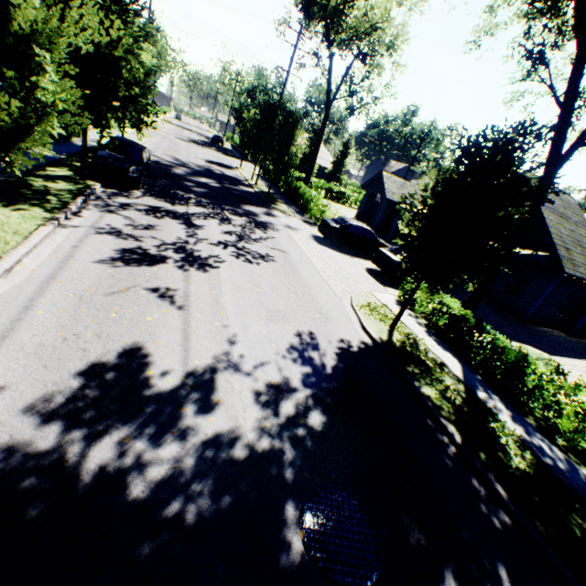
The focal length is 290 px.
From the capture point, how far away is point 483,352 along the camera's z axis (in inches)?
368

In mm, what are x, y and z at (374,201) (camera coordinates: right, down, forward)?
(8439, -9488, 30516)

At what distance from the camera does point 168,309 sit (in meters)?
6.58

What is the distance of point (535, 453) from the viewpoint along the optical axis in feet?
21.5

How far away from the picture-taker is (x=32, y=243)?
6816 mm

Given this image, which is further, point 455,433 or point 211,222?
point 211,222

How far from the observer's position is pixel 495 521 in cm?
480

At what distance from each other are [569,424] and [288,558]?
889cm

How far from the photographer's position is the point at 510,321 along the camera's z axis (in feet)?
54.3

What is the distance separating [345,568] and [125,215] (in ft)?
37.2

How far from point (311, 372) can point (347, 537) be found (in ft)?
9.95

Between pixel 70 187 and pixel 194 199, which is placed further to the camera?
pixel 194 199

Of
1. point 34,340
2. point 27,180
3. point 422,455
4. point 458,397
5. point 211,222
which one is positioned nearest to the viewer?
point 34,340

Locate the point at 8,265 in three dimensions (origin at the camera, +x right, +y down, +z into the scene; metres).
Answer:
(-5.74, -0.56, 5.92)

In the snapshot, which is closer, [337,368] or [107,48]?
[337,368]

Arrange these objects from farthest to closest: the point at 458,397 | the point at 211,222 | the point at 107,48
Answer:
the point at 211,222 > the point at 107,48 > the point at 458,397

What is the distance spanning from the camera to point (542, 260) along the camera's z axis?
1580 cm

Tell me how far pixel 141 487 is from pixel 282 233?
44.2 ft

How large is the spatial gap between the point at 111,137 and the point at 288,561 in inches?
584

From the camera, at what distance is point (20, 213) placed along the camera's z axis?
778cm

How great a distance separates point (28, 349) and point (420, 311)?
11.7 m

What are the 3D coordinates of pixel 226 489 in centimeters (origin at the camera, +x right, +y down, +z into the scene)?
(-85, 252, 376)

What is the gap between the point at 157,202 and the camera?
13.0m
